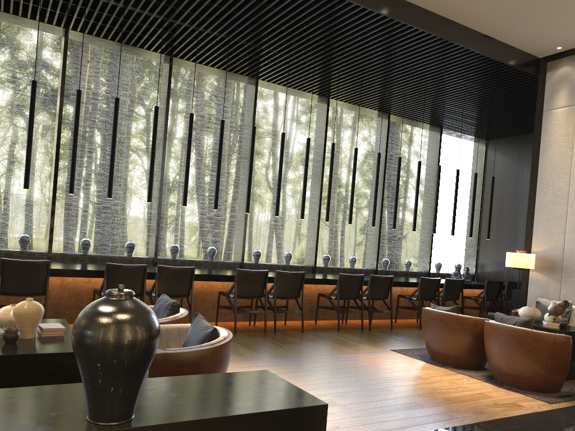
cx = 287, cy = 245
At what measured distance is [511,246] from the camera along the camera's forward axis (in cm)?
1084

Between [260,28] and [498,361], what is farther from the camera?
[260,28]

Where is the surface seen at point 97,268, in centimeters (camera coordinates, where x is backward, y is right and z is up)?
(-609, -233, -29)

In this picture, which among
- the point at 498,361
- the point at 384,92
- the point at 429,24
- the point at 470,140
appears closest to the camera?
the point at 498,361

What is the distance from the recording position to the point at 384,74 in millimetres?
7756

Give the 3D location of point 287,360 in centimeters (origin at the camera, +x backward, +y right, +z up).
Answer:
(-511, 0, -119)

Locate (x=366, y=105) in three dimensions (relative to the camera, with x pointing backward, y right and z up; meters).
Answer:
(-9.53, 1.51, 2.67)

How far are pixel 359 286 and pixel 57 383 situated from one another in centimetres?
518

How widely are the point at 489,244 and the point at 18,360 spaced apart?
34.8 feet

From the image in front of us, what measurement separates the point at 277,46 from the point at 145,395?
608 cm

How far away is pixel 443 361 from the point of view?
5481 mm

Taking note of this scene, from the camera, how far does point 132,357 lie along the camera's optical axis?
5.67ft

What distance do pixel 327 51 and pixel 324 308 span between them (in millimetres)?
3720

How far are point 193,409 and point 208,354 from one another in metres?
0.89

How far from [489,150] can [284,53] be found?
632 cm

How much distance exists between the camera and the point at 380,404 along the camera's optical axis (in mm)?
3905

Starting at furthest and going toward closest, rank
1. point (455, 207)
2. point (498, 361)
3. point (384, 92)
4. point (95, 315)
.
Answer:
point (455, 207) > point (384, 92) > point (498, 361) > point (95, 315)

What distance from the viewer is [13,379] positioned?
8.51 feet

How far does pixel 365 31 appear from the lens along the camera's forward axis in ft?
20.9

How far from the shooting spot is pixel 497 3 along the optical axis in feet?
19.0

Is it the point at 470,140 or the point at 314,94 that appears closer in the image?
the point at 314,94

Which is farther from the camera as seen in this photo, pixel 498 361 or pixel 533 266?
pixel 533 266

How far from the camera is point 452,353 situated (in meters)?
5.35
